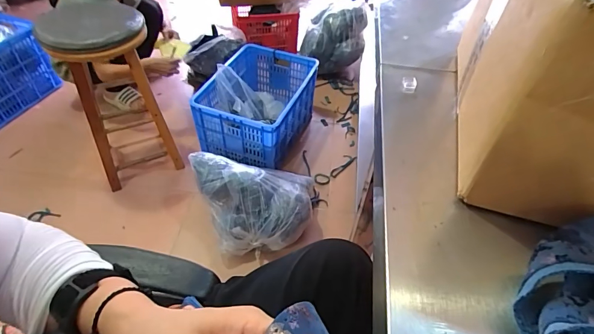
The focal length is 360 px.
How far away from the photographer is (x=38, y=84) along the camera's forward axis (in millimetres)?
1833

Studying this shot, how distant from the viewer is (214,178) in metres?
1.174

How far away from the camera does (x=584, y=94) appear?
0.254 metres

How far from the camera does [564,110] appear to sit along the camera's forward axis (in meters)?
0.267

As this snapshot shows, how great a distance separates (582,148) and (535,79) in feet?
0.238

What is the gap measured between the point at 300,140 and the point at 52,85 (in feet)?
4.531

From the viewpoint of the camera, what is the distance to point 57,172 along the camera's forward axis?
160.2cm

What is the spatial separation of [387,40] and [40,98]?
193.2 centimetres

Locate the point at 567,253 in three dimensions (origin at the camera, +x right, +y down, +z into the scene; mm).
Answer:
(204, 65, 272)

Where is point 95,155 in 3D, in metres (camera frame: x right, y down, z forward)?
(-0.930, -0.051, 1.657)

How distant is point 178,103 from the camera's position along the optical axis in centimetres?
185.3

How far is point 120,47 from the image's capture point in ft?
3.455

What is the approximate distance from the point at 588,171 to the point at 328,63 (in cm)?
179.1

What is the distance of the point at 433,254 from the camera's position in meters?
0.455

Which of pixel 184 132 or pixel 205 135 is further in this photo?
pixel 184 132

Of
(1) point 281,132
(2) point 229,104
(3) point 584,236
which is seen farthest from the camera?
(2) point 229,104

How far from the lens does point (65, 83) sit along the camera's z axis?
1.873 meters

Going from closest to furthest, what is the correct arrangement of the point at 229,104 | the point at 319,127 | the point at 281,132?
1. the point at 281,132
2. the point at 229,104
3. the point at 319,127

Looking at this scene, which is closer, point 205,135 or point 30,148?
point 205,135

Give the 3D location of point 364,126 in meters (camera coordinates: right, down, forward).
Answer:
(0.274, -0.165, 1.454)

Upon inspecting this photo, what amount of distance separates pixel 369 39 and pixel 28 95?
1835mm

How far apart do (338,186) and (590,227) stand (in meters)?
1.200

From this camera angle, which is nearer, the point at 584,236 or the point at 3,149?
the point at 584,236
